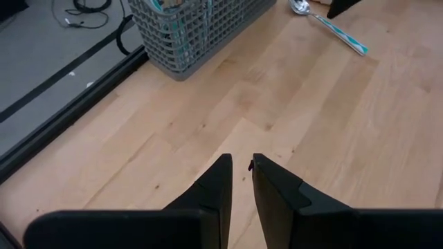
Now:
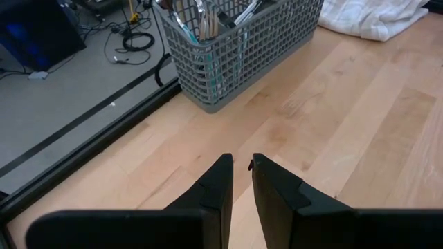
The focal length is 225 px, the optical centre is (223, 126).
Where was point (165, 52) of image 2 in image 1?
[125, 14]
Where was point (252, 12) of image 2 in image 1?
out of view
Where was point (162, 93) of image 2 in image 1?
[129, 61]
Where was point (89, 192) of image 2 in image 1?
[67, 163]
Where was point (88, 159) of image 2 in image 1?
[60, 132]
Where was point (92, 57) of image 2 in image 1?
[39, 20]
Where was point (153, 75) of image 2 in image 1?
[114, 40]
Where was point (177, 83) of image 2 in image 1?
[144, 51]
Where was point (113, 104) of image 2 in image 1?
[72, 73]
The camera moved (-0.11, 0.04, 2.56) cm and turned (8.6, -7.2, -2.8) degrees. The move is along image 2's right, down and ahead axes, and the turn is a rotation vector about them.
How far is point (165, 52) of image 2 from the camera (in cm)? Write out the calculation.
Match in image 1: (125, 14)
Lens distortion: small
Without the rotation = (125, 14) rotated by (-8.6, 7.2, 2.8) degrees = (166, 54)
Disparity in y = 54 − 52 = 2 px, too small to triangulate
Estimated depth ≈ 186.2 cm
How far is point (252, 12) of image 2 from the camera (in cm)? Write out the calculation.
Match in image 1: out of view, so can't triangulate
Estimated depth ≈ 33.3 cm
